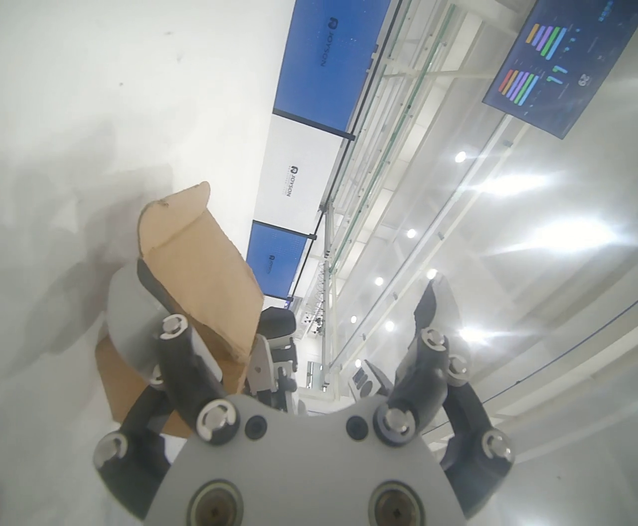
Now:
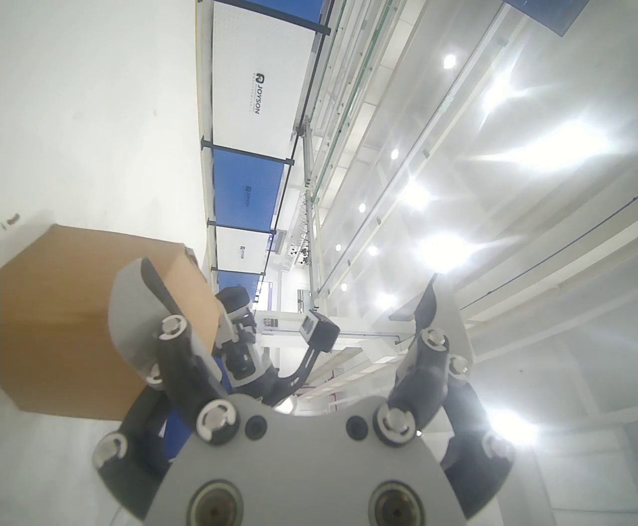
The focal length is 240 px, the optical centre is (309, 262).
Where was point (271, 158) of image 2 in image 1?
[296, 233]
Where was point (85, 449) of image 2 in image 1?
hidden
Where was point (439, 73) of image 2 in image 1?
[452, 166]
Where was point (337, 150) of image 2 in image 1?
[357, 226]
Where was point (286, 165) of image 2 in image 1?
[309, 239]
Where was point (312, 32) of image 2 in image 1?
[340, 138]
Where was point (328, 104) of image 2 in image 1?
[350, 188]
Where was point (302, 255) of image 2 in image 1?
[316, 324]
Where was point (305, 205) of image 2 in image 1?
[323, 275]
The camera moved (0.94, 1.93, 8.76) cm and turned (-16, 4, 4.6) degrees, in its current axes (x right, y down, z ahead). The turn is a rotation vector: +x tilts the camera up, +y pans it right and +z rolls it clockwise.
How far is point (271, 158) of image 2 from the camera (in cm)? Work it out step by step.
Same point in image 1: (296, 233)
Lens distortion: small
Corrected for the turn = (296, 233) rotated by (16, -4, -4.6) degrees = (272, 162)
Shift in y = 162 - 158 = 4 px, too small to triangulate
Depth by eye: about 315.8 cm
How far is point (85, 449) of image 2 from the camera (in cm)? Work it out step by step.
Same point in image 1: hidden, so can't triangulate
Depth by eye: about 19.3 cm
